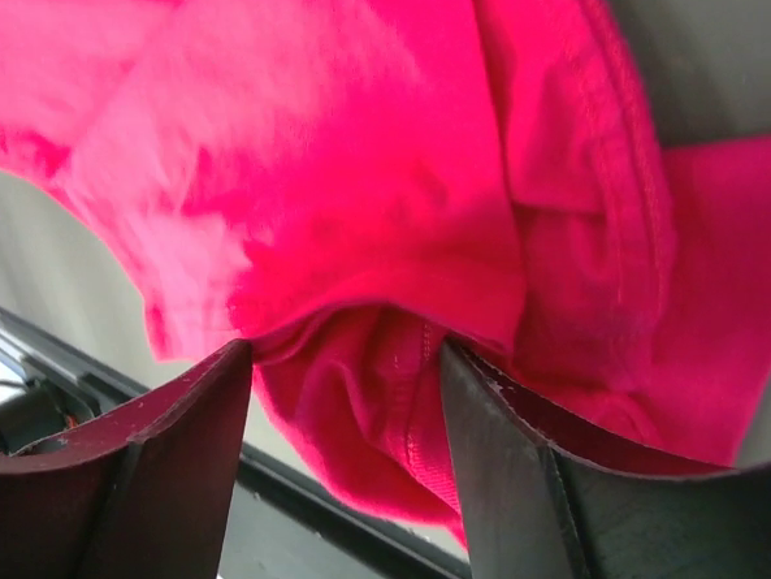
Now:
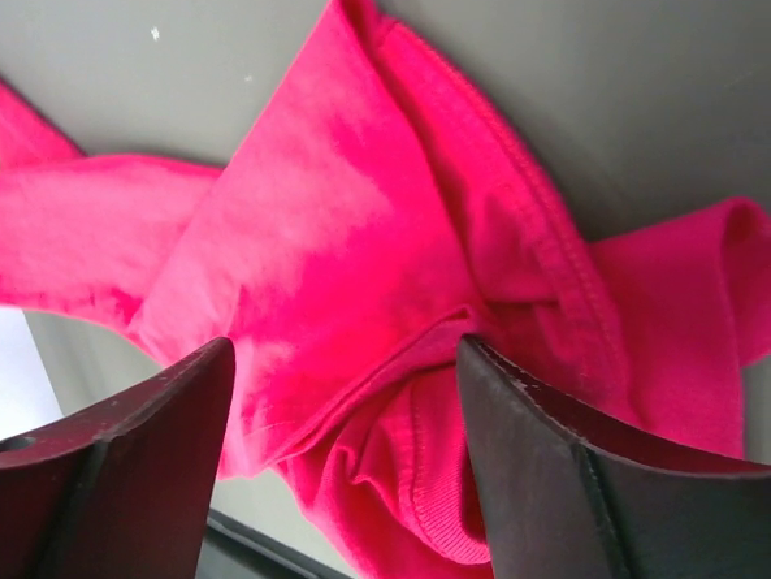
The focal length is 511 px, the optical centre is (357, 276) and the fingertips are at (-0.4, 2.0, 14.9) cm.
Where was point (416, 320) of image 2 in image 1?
[423, 215]
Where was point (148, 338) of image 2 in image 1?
[77, 197]
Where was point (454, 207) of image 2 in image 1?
[496, 82]
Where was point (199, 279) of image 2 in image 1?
[147, 133]
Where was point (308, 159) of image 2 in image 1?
out of view
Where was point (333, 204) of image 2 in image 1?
[336, 57]
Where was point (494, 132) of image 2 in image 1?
out of view
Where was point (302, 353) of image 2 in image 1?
[277, 240]
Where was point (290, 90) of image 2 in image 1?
out of view
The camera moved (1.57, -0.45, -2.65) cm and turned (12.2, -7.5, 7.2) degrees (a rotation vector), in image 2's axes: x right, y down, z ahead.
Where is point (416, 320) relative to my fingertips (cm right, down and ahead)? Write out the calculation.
In image 1: (423, 215)
Lens distortion: small
With the camera's turn undone = (423, 215) rotated by (-12.2, 7.5, -7.2) degrees = (491, 312)
Disparity in x = 491 − 416 = 75 px
Pixels from centre = 491 − 357 = 134 px
Depth = (focal length × move right − pixels from centre × move ahead) ÷ disparity = (511 × 1.57 − 134 × (-2.65)) ÷ 75 = (802.27 − (-355.1)) ÷ 75 = 1157.37 ÷ 75 = 15.4 cm
Right of the camera = (x − centre x) × depth ÷ focal length = (416 − 357) × 15.4 ÷ 511 = 1.8 cm
Down from the camera = (y − centre y) × depth ÷ focal length = (320 − 276) × 15.4 ÷ 511 = 1.3 cm
From the fingertips = (right, down, depth) − fingertips = (1.8, 1.3, 15.4) − (-0.4, 2.0, 14.9) = (2.2, -0.7, 0.5) cm
Between the fingers? maybe
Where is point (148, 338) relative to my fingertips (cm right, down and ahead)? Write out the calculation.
In image 1: (77, 197)
Lens distortion: small, but the point shifts too little to triangulate reliably
Estimated depth ≈ 27.9 cm
Right of the camera = (x − centre x) × depth ÷ focal length = (148 − 357) × 27.9 ÷ 511 = -11.4 cm
Down from the camera = (y − centre y) × depth ÷ focal length = (338 − 276) × 27.9 ÷ 511 = 3.4 cm
From the fingertips = (right, down, depth) − fingertips = (-11.4, 3.4, 27.9) − (-0.4, 2.0, 14.9) = (-11.0, 1.4, 13.0) cm
Between the fingers? no
